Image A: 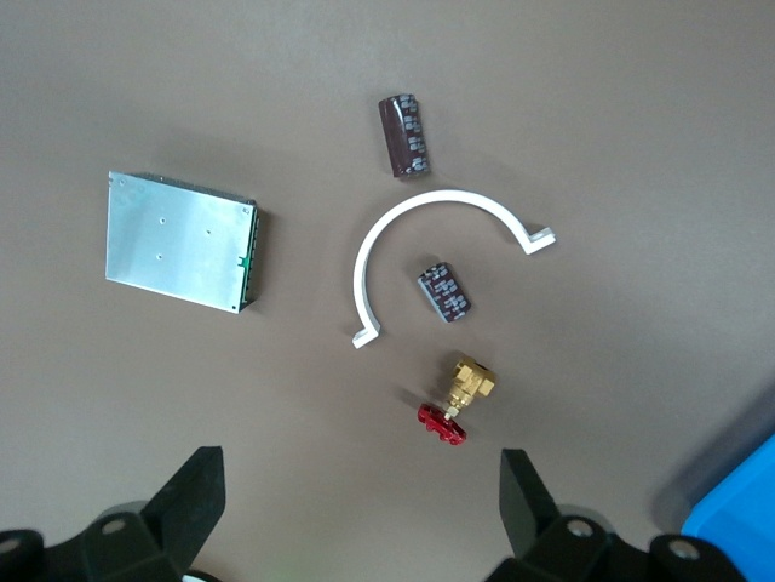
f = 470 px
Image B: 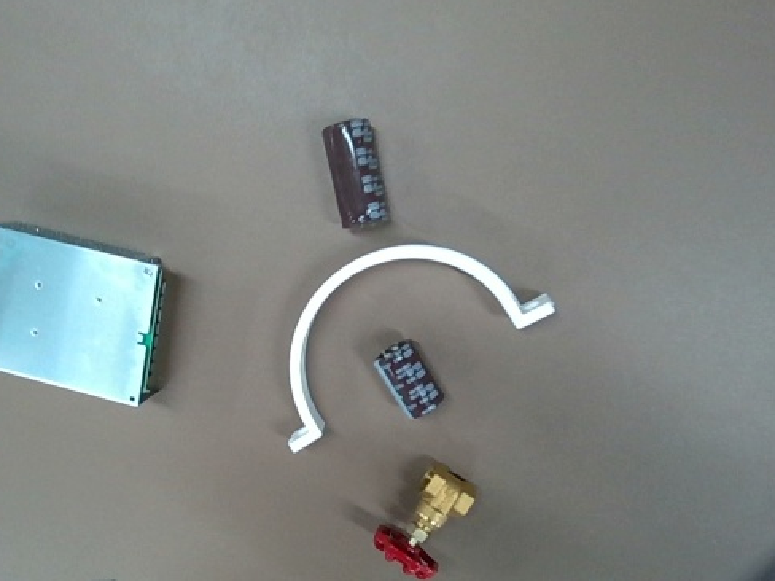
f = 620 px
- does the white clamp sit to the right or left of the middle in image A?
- right
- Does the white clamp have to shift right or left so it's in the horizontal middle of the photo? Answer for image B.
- left
